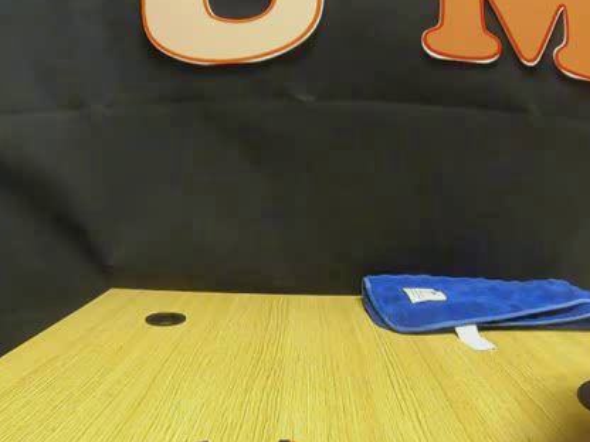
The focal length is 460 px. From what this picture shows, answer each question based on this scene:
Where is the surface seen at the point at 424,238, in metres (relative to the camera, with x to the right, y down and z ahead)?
(0.202, 0.028, 0.684)

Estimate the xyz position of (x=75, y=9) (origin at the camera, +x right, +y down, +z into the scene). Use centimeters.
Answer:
(-33.2, -39.6, 59.1)

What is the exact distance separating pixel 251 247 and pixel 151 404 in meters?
0.377

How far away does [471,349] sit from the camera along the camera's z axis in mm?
510

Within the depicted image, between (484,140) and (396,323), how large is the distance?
333 millimetres

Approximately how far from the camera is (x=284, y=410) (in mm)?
359

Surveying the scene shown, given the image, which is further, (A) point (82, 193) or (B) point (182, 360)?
(A) point (82, 193)

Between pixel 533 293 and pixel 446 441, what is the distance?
39.0cm

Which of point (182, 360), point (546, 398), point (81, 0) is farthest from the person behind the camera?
point (81, 0)

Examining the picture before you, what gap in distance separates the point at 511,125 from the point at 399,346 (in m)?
0.407

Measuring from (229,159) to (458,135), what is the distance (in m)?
0.344

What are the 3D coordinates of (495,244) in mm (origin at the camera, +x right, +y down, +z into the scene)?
(323, 36, 677)

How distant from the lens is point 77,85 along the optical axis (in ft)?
2.035

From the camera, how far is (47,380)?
36.7 cm

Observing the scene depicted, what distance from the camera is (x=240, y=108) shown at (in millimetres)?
638

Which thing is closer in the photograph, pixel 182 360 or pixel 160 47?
pixel 182 360

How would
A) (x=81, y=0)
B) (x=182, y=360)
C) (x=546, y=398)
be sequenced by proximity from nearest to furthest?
(x=546, y=398), (x=182, y=360), (x=81, y=0)

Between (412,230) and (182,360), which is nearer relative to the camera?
(182,360)

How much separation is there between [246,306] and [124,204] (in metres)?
0.261

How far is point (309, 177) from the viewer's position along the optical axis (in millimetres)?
666

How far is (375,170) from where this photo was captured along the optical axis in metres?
0.660

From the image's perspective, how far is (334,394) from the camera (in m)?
0.395

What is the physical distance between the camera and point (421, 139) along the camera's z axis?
2.110ft
